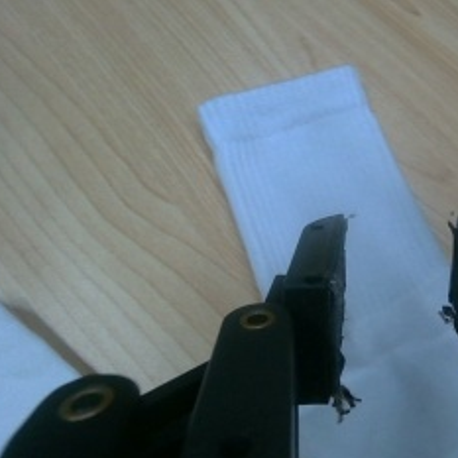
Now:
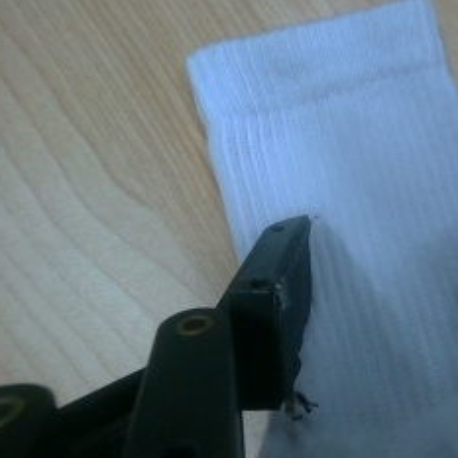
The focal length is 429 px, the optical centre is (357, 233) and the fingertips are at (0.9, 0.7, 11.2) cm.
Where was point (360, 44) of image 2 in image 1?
[311, 94]
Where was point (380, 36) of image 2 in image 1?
[324, 89]
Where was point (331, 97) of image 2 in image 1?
[295, 127]
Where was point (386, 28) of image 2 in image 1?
[327, 84]
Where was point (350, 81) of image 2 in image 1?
[307, 117]
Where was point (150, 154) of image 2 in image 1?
[170, 169]
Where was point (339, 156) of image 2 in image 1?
[303, 164]
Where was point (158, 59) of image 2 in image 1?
[172, 108]
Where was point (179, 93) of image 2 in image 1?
[189, 129]
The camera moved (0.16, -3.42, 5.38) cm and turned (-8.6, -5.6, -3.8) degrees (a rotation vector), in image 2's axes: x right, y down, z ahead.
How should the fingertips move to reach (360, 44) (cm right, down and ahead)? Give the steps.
Same point in image 1: (311, 94)
Lens distortion: small
With the camera's turn undone = (311, 94) rotated by (8.6, 5.6, 3.8) degrees = (364, 18)
Parallax in y = 18 - 44 = -26 px
Pixels from centre = 18 - 233 = -215 px
Depth = (focal length × move down - pixels from centre × move ahead) / parallax = (429 × (-3.42) - (-215) × 5.38) / (-26) = (-1467.18 - (-1156.7)) / (-26) = -310.48 / (-26) = 11.9 cm
Right of the camera = (x - centre x) × depth / focal length = (360 - 357) × 11.9 / 429 = 0.1 cm
Down from the camera = (y - centre y) × depth / focal length = (44 - 233) × 11.9 / 429 = -5.2 cm
From the fingertips = (right, down, depth) - fingertips = (0.1, -5.2, 11.9) - (0.9, 0.7, 11.2) = (-0.8, -5.9, 0.7) cm
Would the fingertips close on that exact spot? no
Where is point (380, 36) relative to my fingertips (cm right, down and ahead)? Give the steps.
Same point in image 1: (324, 89)
Lens distortion: small
With the camera's turn undone = (324, 89) rotated by (8.6, 5.6, 3.8) degrees = (378, 13)
Parallax in y = 13 - 36 = -23 px
Pixels from centre = 13 - 233 = -220 px
Depth = (focal length × move down - pixels from centre × move ahead) / parallax = (429 × (-3.42) - (-220) × 5.38) / (-23) = (-1467.18 - (-1183.6)) / (-23) = -283.58 / (-23) = 12.3 cm
Right of the camera = (x - centre x) × depth / focal length = (380 - 357) × 12.3 / 429 = 0.7 cm
Down from the camera = (y - centre y) × depth / focal length = (36 - 233) × 12.3 / 429 = -5.6 cm
From the fingertips = (right, down, depth) - fingertips = (0.7, -5.6, 12.3) - (0.9, 0.7, 11.2) = (-0.2, -6.3, 1.1) cm
Would the fingertips close on that exact spot? no
